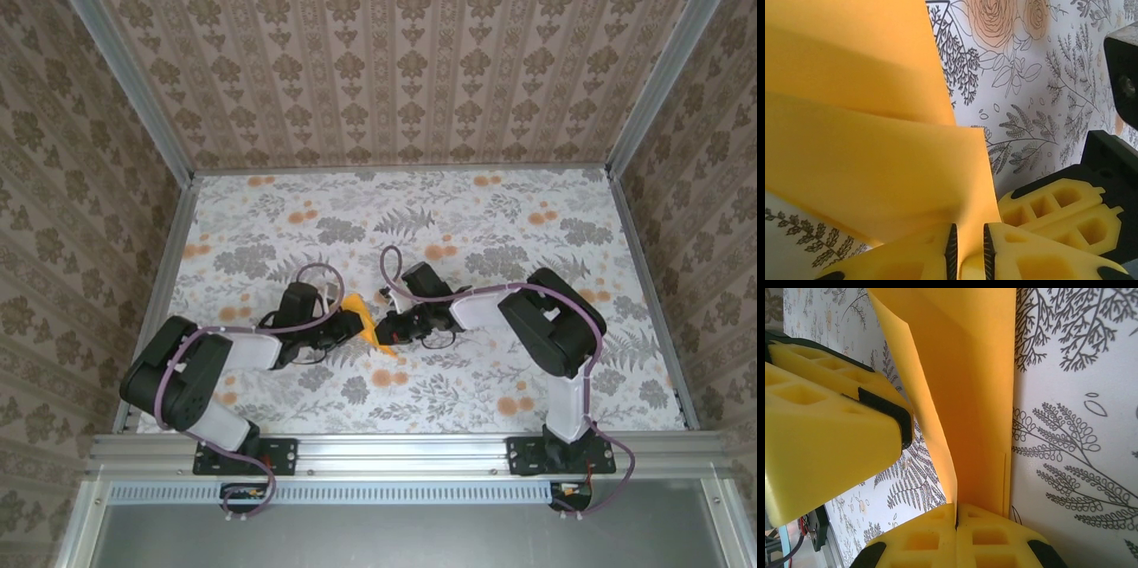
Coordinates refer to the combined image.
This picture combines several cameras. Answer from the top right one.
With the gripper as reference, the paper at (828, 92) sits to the left.
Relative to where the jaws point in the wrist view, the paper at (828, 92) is 0.048 m up.
